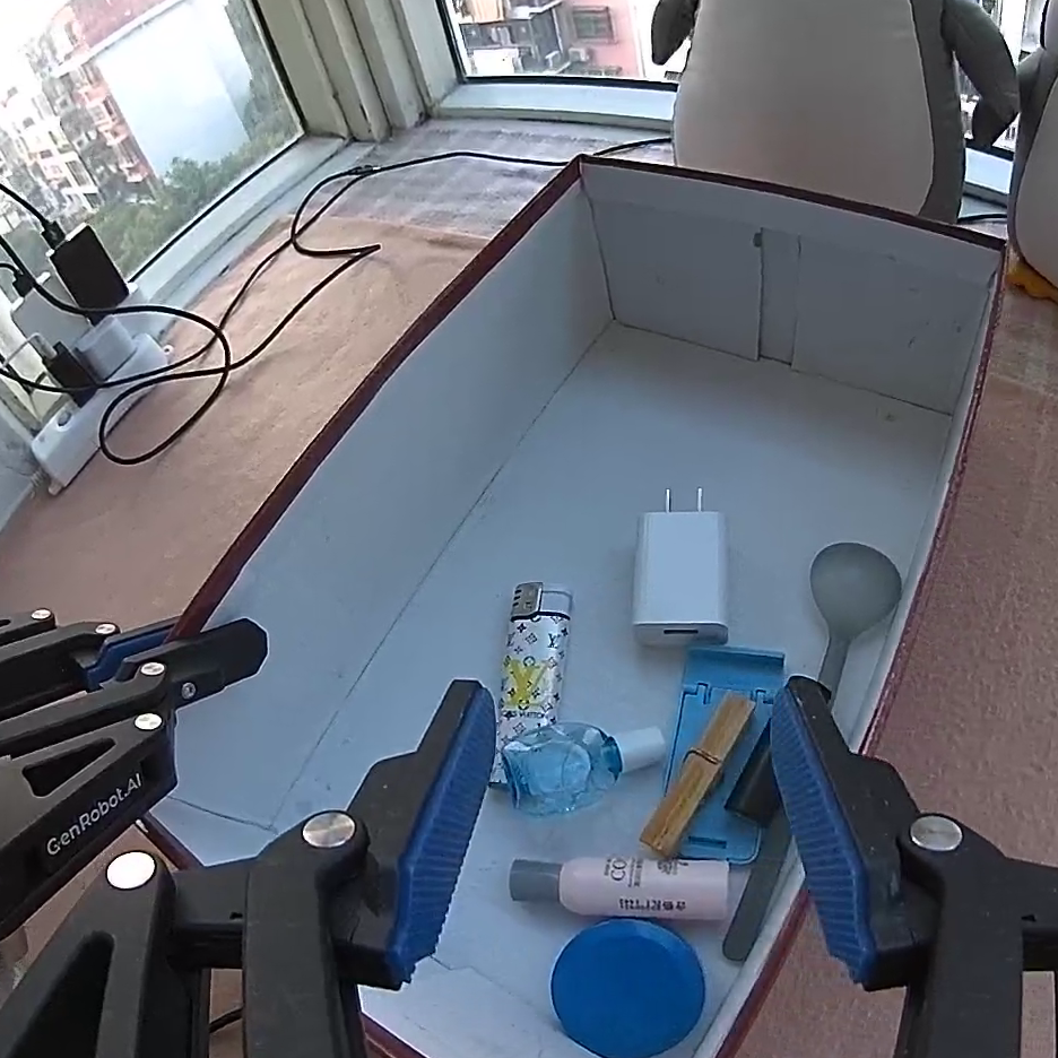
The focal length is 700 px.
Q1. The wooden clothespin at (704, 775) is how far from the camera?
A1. About 21.7 centimeters from the camera.

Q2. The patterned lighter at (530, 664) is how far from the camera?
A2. About 25.4 centimeters from the camera.

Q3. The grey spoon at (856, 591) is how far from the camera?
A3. About 26.2 centimeters from the camera.

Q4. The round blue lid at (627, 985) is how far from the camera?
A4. About 18.5 centimeters from the camera.

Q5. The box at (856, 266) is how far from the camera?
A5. About 26.4 centimeters from the camera.

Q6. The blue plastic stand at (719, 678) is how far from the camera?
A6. About 25.0 centimeters from the camera.

